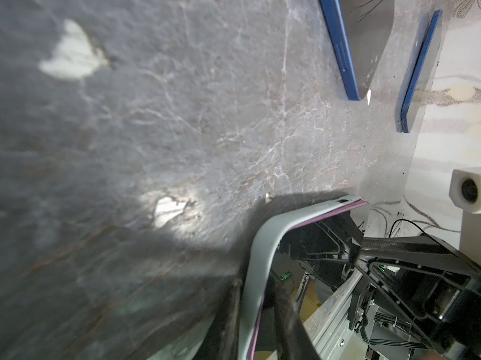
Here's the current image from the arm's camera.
What's the left-right, up-down, front-back correction to get the jaws on the blue-edged phone at (358,20)?
1. right 6 centimeters, down 11 centimeters and forward 7 centimeters
2. left 6 centimeters, down 11 centimeters and forward 7 centimeters
3. left 6 centimeters, up 11 centimeters and forward 7 centimeters
4. right 6 centimeters, up 11 centimeters and forward 7 centimeters
4

